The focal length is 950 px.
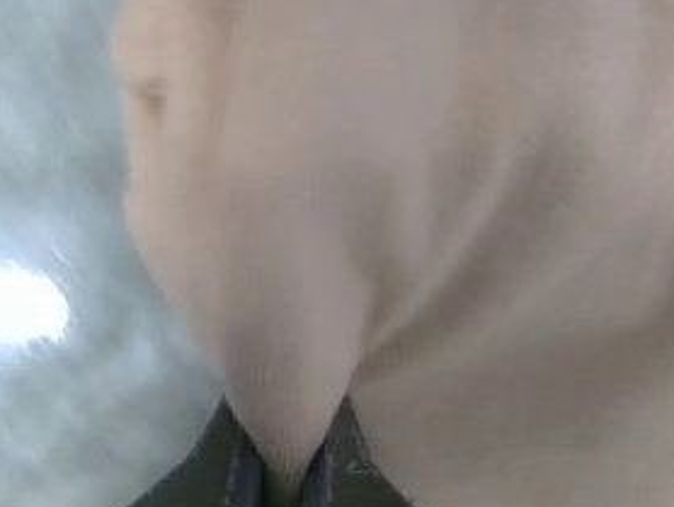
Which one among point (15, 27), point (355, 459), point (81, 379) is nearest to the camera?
point (355, 459)

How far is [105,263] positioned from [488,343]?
70 mm

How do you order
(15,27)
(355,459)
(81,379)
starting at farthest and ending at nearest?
(81,379) > (15,27) > (355,459)

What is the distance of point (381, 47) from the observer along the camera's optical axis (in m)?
0.153

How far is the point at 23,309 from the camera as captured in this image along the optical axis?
0.167m

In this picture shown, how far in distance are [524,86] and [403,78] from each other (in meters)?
0.022

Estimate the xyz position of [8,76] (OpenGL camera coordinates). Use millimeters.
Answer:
(-53, 28, -154)

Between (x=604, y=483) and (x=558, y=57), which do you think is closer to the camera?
(x=558, y=57)

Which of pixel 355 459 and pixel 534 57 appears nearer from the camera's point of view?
pixel 355 459

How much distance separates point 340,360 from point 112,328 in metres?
0.043

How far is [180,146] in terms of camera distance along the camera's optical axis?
15.5 cm

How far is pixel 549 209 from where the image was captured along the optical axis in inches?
6.60

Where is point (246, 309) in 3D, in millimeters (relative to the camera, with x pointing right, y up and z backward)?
(-15, -9, -156)

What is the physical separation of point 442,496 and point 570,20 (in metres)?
0.091

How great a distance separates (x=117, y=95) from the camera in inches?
6.17

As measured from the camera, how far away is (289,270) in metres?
0.156

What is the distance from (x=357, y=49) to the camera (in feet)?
0.499

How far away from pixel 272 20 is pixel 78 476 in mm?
93

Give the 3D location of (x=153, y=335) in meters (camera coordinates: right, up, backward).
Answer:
(-0.033, -0.015, -0.172)

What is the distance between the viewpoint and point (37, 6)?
150 mm

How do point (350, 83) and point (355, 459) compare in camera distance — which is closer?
point (355, 459)

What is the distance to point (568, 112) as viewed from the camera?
0.536 feet

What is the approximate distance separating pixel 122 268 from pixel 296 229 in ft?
0.111
